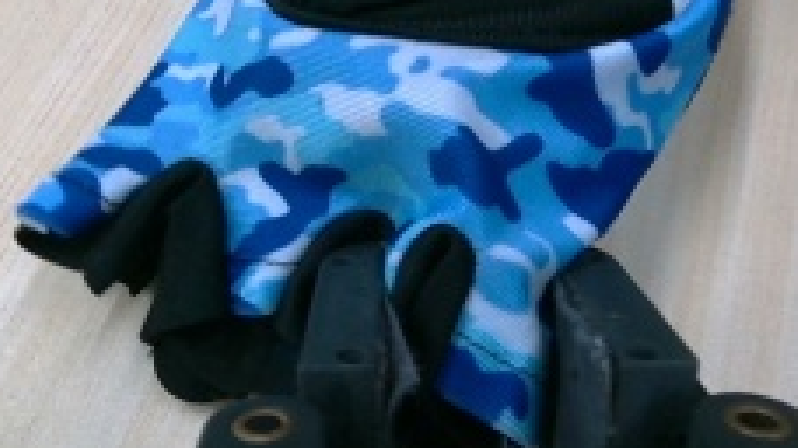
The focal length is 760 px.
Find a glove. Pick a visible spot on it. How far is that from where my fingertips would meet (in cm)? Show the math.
Where the fingertips would meet: pixel (467, 299), depth ≈ 11.4 cm
Glove: pixel (414, 92), depth ≈ 8.5 cm
Ahead = object depth - fingertip depth = 8.5 - 11.4 = -2.9 cm
Right of the fingertips ≈ -0.8 cm
Down from the fingertips ≈ -2.5 cm
Total distance = √(ahead² + right² + down²) = √((-2.9)² + (-0.8)² + (-2.5)²) = 3.9 cm
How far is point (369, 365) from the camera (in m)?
0.07
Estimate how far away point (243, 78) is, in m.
0.10
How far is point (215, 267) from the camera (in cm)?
9.5
